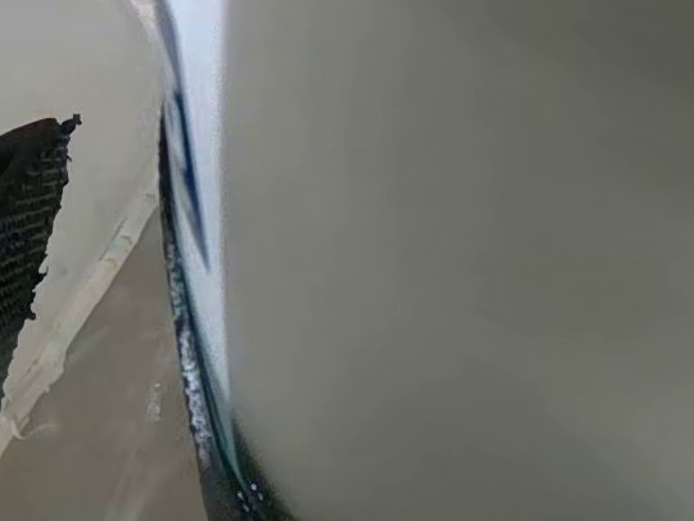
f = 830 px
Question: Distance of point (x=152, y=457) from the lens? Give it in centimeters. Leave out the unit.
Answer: 24.3

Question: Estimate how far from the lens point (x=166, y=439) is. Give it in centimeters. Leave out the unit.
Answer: 24.7

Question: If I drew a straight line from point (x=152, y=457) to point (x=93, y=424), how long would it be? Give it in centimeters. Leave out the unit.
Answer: 2.1

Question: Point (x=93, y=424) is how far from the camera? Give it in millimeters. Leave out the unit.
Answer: 246

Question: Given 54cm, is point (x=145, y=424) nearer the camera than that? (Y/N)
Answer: Y.

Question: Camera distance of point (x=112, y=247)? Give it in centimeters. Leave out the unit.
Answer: 28.3

